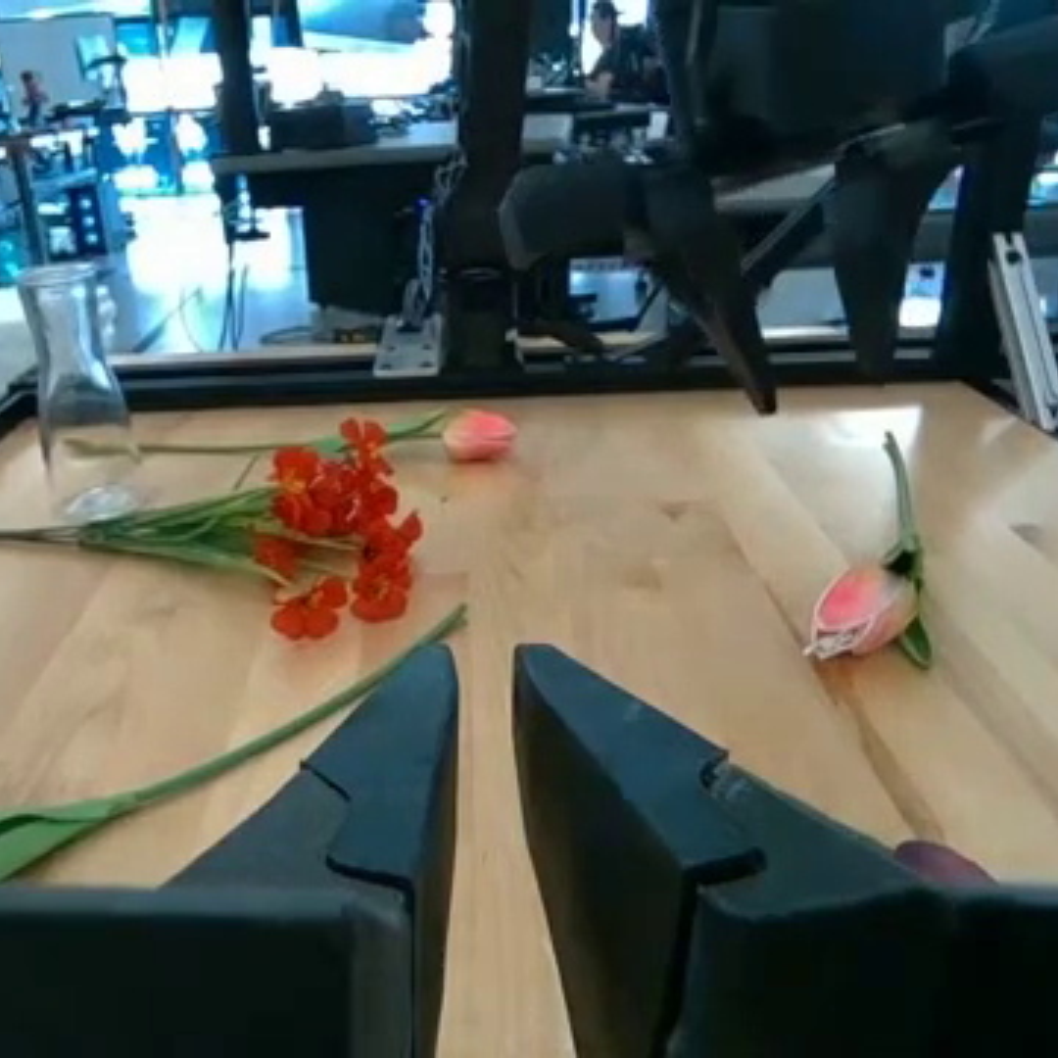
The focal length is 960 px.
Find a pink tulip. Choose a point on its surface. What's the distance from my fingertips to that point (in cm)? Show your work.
Where the fingertips would meet: pixel (484, 705), depth ~ 11.0 cm
Pink tulip: pixel (483, 436), depth ~ 61.2 cm
Ahead = object depth - fingertip depth = 61.2 - 11.0 = 50.2 cm
Right of the fingertips ~ 4.6 cm
Down from the fingertips ~ -8.4 cm
Distance = sqrt(ahead**2 + right**2 + down**2) = sqrt(50.2**2 + 4.6**2 + (-8.4)**2) = 51.1 cm
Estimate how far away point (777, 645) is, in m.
0.409
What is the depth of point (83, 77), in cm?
463.2
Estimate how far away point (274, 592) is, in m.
0.479
